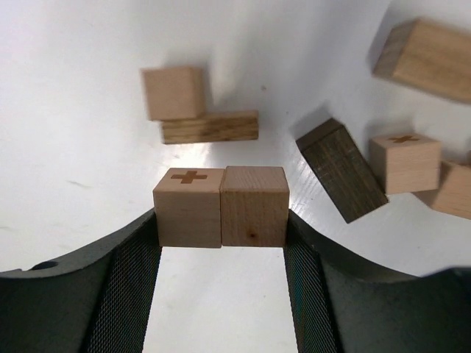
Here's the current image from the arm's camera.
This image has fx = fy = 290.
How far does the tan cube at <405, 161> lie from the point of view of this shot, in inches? 6.8 inches, roughly.
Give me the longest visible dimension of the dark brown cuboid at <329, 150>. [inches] Around 2.5 inches long.
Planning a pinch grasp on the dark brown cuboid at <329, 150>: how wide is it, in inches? It's about 1.1 inches across.
